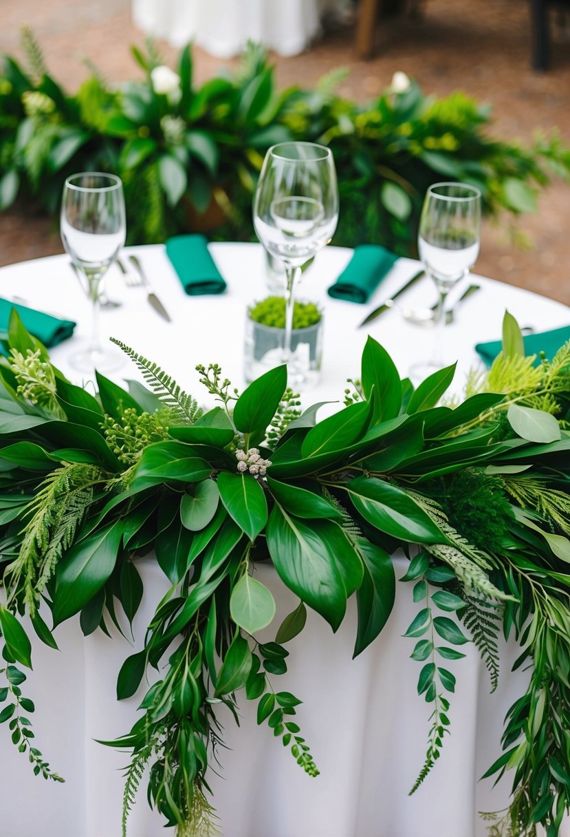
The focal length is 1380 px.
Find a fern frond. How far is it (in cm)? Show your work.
Position in the image: (51, 526)
Edge pixels: (23, 599), (82, 463)
Size in the image = sqrt((82 - 23)**2 + (599 - 463)**2) = 148 px
Actual size ~ 11.2 cm
Depth = focal length * actual size / size in the image = 1380 * 11.2 / 148 = 104.4 cm
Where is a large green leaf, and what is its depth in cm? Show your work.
Position in the image: (311, 562)
Edge pixels: (278, 504), (342, 615)
Size in the image = sqrt((342 - 278)**2 + (615 - 504)**2) = 128 px
Actual size ~ 9.5 cm
Depth = focal length * actual size / size in the image = 1380 * 9.5 / 128 = 102.4 cm
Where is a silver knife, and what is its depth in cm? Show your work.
Position in the image: (150, 290)
Edge pixels: (130, 254), (167, 321)
Size in the image = sqrt((167 - 130)**2 + (321 - 254)**2) = 77 px
Actual size ~ 8.1 cm
Depth = focal length * actual size / size in the image = 1380 * 8.1 / 77 = 145.2 cm
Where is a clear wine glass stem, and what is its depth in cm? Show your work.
Position in the image: (289, 308)
Edge pixels: (286, 363), (291, 266)
Size in the image = sqrt((291 - 286)**2 + (363 - 266)**2) = 97 px
Actual size ~ 9.2 cm
Depth = focal length * actual size / size in the image = 1380 * 9.2 / 97 = 130.9 cm
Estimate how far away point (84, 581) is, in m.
1.043
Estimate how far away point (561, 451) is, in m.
1.116
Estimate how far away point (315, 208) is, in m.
1.312
